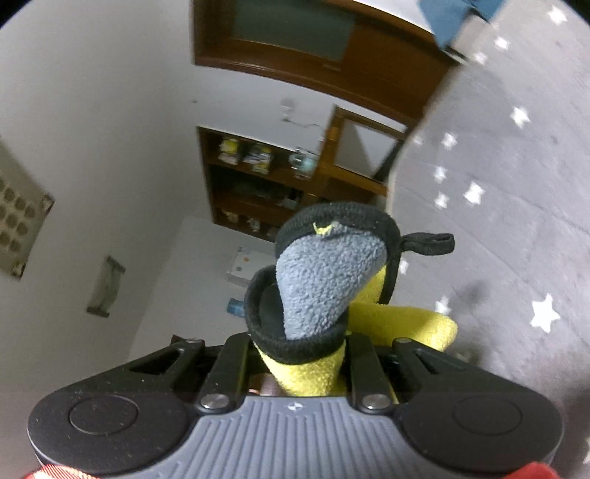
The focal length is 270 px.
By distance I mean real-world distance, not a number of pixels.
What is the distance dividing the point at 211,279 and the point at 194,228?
947 millimetres

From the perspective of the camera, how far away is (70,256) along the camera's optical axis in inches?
80.30

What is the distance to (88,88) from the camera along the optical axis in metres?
1.401

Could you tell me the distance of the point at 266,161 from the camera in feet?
10.093

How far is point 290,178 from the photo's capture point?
3202 millimetres

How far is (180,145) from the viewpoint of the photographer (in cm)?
299.1

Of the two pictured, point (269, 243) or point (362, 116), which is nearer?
point (362, 116)

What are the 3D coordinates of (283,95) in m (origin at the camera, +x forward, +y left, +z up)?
(2.102, 0.115, 1.386)

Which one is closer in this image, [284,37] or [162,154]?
[284,37]

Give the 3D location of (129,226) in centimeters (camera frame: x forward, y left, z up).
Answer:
(293.7, 206.1, 36.9)

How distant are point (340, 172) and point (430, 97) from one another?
1.216 metres

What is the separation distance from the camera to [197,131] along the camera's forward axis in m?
2.725

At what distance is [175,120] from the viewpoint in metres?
2.605

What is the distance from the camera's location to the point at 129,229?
9.701 ft

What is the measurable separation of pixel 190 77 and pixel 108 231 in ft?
6.107

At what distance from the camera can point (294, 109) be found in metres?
2.213

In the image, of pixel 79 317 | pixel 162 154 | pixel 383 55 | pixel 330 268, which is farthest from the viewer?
pixel 162 154

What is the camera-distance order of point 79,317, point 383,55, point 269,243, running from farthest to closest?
point 269,243
point 79,317
point 383,55

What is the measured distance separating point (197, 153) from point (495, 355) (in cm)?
351.5

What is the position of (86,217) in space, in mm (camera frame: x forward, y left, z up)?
(2120, 2073, 379)

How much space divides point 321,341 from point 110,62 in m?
2.639

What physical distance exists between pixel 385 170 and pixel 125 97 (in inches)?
103.65

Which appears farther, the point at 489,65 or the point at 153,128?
the point at 153,128
